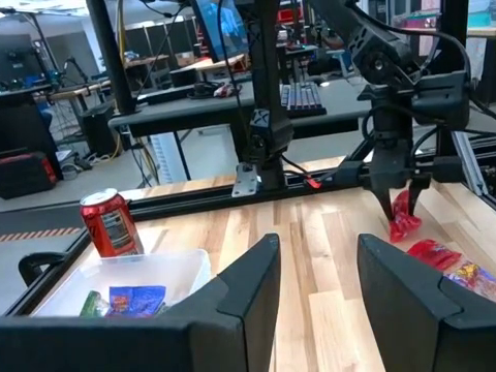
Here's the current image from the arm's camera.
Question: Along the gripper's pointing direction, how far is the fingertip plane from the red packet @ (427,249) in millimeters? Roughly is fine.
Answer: Approximately 313 millimeters.

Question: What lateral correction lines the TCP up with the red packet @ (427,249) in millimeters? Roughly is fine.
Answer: Right by 181 millimeters.

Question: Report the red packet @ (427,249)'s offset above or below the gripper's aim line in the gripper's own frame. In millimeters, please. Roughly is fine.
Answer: Down by 182 millimeters.

